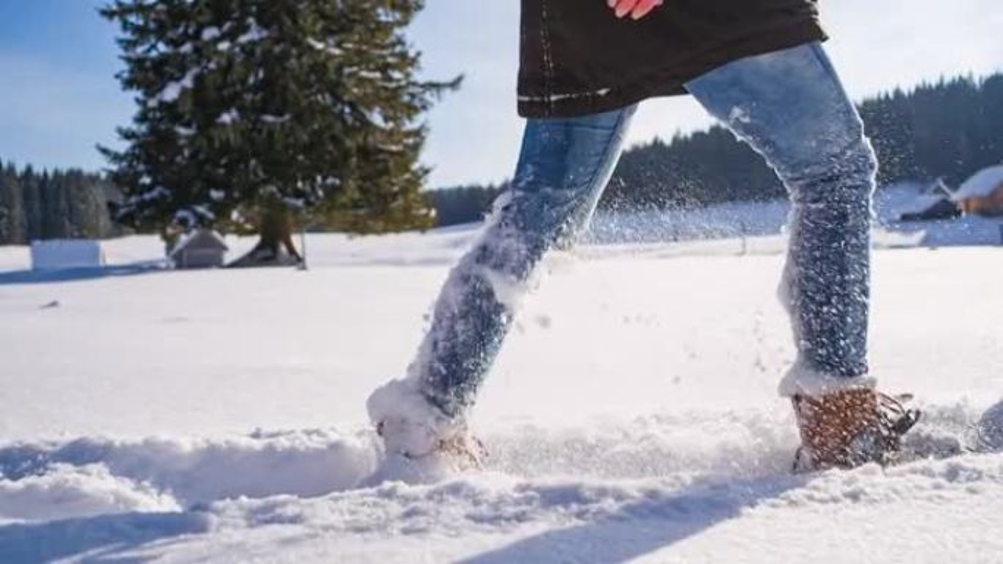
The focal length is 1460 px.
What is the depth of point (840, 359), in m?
2.237
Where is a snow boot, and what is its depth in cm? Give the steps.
Location: (849, 429)
Edge pixels: (801, 435), (918, 419)
Size in the image = sqrt((918 - 801)**2 + (435 - 419)**2) = 118 px
Real size ~ 17.9 cm
Distance = focal length * real size / size in the image = 1460 * 17.9 / 118 = 221.5 cm
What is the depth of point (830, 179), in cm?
226.8
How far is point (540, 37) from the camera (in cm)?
244.7
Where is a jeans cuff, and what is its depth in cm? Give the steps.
Location: (820, 381)
Edge pixels: (780, 381), (876, 383)
Size in the image = sqrt((876 - 780)**2 + (383 - 381)**2) = 96 px
Real size ~ 14.6 cm
Distance = focal length * real size / size in the image = 1460 * 14.6 / 96 = 222.0 cm
